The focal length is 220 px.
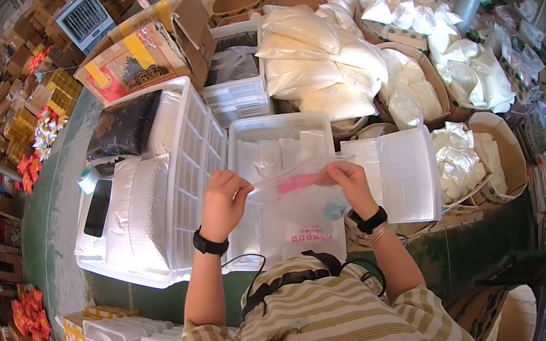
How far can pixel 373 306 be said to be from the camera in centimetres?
21.0

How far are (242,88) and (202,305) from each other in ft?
2.53

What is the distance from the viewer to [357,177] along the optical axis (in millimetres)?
375

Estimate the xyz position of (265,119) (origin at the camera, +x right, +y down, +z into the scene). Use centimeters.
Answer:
(-2.9, -21.3, 91.2)

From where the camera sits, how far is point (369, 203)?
1.219 feet

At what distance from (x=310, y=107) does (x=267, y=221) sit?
0.53 m

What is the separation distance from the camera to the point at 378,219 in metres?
0.37

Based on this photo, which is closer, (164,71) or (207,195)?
(207,195)

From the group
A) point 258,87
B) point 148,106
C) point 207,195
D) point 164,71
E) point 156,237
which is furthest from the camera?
point 258,87

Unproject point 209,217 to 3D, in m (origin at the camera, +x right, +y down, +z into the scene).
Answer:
(-0.102, 0.075, 0.339)

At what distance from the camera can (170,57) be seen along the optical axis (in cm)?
60.7

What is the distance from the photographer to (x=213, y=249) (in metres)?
0.34

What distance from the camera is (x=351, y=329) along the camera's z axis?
0.573 feet

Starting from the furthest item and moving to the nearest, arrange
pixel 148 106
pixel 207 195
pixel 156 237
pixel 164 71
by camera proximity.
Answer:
pixel 164 71 → pixel 148 106 → pixel 156 237 → pixel 207 195

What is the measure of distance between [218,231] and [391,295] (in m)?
0.34

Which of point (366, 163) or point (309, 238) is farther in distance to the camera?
point (366, 163)

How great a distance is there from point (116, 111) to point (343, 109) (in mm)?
853

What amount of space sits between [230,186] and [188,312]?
0.24 meters

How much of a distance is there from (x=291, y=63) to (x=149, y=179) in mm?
676

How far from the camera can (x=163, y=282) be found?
0.40 metres

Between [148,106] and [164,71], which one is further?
[164,71]

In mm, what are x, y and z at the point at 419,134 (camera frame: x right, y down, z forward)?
(611, -161, 769)

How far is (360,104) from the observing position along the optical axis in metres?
0.90
